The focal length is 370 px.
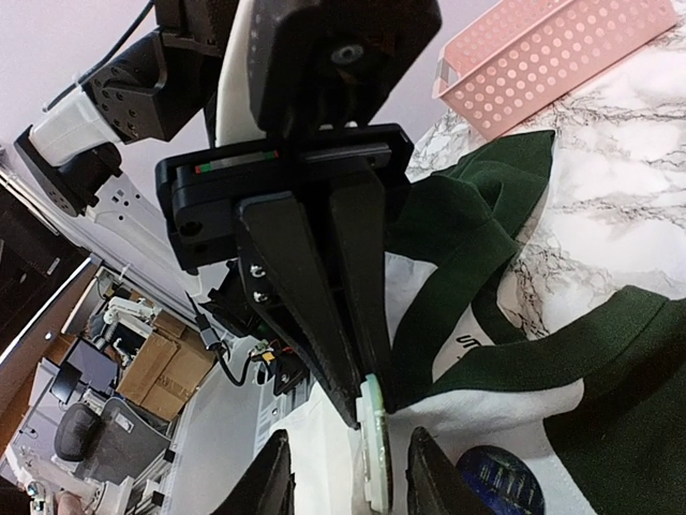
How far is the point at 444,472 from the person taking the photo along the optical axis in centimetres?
6.7

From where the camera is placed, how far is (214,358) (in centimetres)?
82.5

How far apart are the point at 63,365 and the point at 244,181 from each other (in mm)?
3851

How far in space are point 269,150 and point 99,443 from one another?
5.890 feet

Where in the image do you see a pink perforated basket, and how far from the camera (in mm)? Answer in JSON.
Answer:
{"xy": [557, 55], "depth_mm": 278}

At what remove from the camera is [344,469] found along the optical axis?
0.26m

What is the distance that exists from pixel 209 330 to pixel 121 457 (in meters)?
1.39

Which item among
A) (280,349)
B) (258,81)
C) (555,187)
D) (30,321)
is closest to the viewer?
(258,81)

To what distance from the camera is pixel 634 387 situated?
0.12 meters

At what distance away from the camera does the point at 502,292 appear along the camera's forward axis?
249 mm

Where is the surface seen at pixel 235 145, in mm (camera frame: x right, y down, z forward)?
(-39, -39, 122)

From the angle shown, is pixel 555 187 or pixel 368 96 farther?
pixel 555 187

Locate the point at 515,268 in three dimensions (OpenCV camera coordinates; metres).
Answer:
(0.126, 0.009, 0.252)

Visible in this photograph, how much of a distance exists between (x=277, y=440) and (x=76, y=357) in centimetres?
413.3

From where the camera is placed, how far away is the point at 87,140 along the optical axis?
0.24 metres

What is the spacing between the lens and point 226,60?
0.09 meters

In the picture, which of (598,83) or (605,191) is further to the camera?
(598,83)

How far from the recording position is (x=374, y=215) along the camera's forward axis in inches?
4.76
